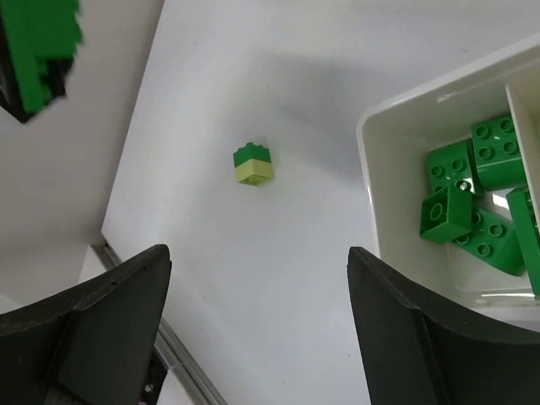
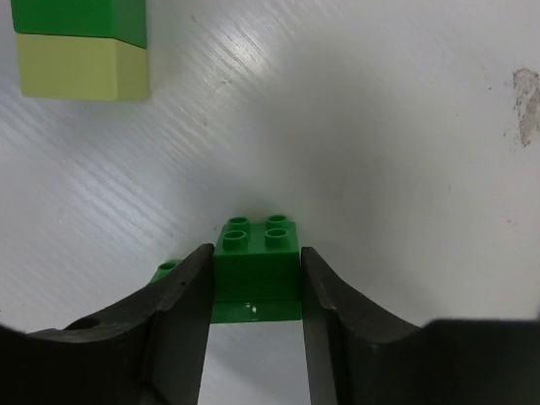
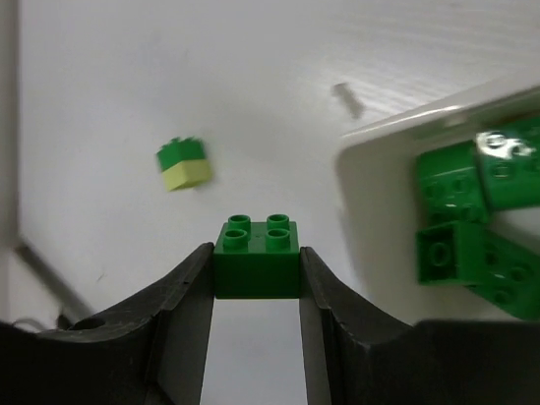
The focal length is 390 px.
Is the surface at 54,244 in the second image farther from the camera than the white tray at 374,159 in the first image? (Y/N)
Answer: N
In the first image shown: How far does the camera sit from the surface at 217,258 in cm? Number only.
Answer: 52.0
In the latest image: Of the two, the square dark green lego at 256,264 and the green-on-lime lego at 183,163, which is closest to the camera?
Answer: square dark green lego
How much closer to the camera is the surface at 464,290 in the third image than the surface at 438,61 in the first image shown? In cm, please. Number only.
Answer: 9.2
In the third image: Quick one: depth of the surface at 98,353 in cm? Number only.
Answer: 4.9
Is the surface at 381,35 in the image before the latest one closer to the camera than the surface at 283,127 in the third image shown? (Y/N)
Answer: Y
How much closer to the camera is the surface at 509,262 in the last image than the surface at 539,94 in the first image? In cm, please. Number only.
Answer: 4.3
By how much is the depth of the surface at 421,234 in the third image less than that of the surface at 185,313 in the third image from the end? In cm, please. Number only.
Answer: 34.1
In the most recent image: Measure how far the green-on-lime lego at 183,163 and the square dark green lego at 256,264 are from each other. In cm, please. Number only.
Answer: 22.5
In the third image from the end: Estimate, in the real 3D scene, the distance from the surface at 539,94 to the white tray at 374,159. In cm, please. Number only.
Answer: 11.0
